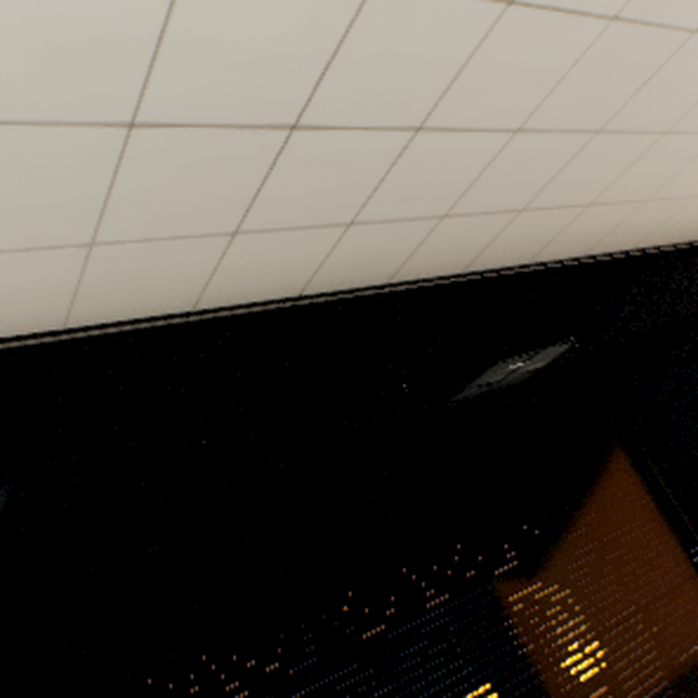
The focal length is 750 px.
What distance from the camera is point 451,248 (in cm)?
350

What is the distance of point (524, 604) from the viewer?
3.04 m

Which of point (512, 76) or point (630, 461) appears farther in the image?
point (630, 461)

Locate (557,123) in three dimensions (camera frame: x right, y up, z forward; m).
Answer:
(0.79, 0.87, 2.90)

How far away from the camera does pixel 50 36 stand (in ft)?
5.17

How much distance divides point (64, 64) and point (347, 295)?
1947 millimetres

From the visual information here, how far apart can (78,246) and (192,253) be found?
0.42m

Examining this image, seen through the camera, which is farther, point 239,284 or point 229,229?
point 239,284

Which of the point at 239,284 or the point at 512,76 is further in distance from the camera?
the point at 239,284

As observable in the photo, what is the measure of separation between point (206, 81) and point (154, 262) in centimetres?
79

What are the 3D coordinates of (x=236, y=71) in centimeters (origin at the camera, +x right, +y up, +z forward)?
(-29, 71, 191)

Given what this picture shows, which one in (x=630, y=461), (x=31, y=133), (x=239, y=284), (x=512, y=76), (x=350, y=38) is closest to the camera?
(x=31, y=133)

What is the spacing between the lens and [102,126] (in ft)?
6.13

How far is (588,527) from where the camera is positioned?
345 cm

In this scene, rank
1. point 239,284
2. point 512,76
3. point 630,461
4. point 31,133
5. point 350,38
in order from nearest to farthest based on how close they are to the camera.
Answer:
point 31,133, point 350,38, point 512,76, point 239,284, point 630,461

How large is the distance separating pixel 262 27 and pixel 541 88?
119 cm

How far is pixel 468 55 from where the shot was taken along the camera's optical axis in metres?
2.27

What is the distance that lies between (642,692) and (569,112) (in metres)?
2.31

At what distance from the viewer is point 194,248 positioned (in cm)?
255

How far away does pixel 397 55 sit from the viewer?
6.99 feet

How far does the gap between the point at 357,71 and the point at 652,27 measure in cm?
116

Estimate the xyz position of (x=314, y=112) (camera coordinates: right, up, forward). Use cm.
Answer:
(-10, 70, 219)

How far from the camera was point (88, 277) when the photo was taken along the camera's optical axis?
2.42 metres
